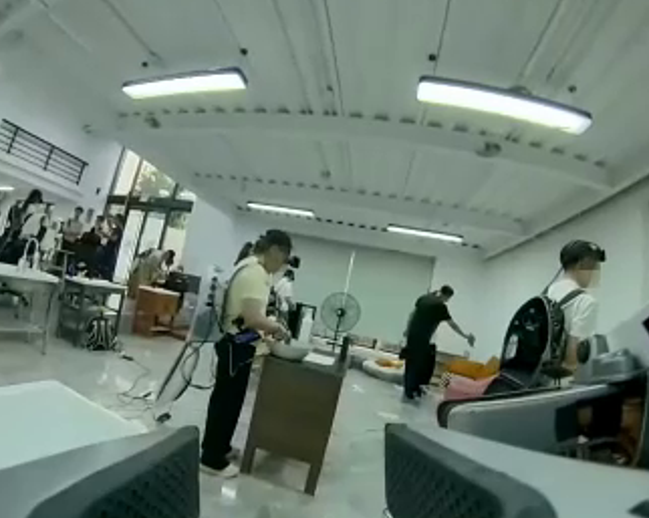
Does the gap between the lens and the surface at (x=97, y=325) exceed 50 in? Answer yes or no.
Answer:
Yes.
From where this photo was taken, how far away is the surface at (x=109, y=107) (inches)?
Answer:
It's 121.7 in away.
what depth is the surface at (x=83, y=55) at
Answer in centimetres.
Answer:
The camera is 212.8 cm from the surface at (x=83, y=55).
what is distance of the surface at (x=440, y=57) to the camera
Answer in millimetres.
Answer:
The surface at (x=440, y=57) sits about 1886 mm away.
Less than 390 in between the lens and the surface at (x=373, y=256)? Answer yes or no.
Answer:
Yes.
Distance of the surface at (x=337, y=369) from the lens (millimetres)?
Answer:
1722 mm.
